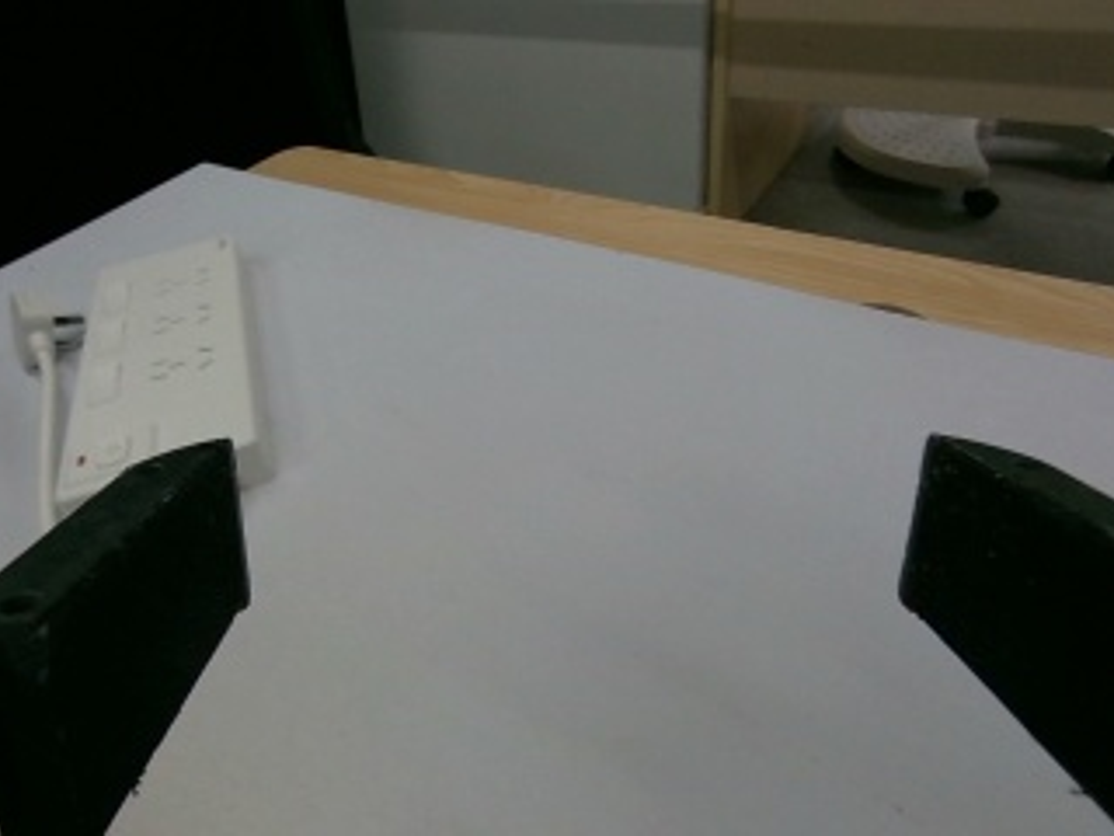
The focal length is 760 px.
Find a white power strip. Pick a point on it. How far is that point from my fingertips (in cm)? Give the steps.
Where the fingertips would meet: pixel (566, 476), depth ≈ 11.2 cm
White power strip: pixel (168, 391), depth ≈ 35.4 cm
Forward = object depth − fingertip depth = 35.4 − 11.2 = 24.2 cm
Right of the fingertips ≈ -16.7 cm
Down from the fingertips ≈ -2.2 cm
Straight-line distance = √(forward² + right² + down²) = √(24.2² + (-16.7)² + (-2.2)²) = 29.5 cm
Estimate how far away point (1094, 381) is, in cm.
31.9
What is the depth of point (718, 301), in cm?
39.6
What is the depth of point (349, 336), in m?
0.41
